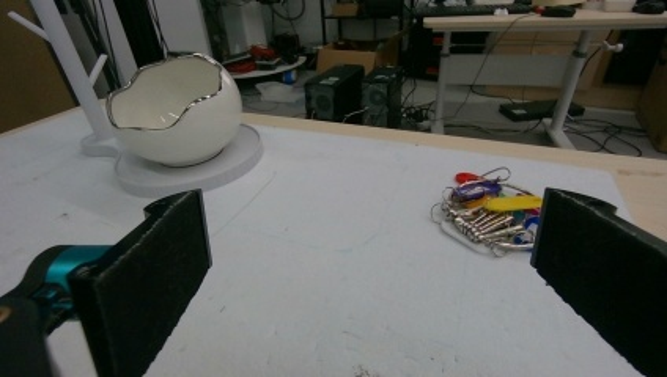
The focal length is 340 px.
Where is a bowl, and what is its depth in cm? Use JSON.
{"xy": [156, 106], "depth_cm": 40.5}
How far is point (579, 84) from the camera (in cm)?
209.4
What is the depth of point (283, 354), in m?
0.20
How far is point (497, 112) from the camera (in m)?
2.10
